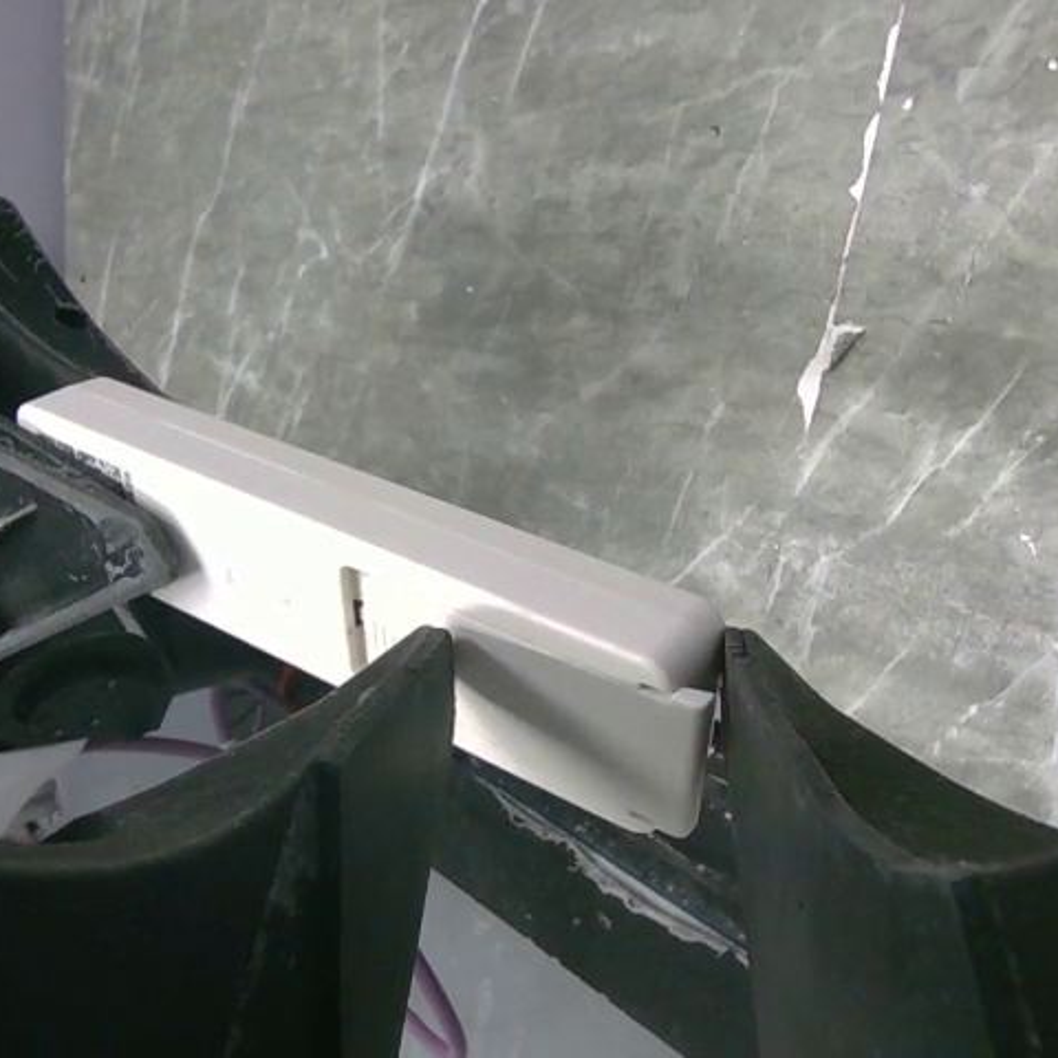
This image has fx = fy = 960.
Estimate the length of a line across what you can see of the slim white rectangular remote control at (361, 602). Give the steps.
Physical size ≈ 3.8 cm
Opposite edges: (332, 681), (405, 487)
Size in pixels = sqrt((405 - 332)^2 + (681 - 487)^2) = 207 px
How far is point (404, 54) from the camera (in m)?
0.370
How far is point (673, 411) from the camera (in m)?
0.314
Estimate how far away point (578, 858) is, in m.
0.358
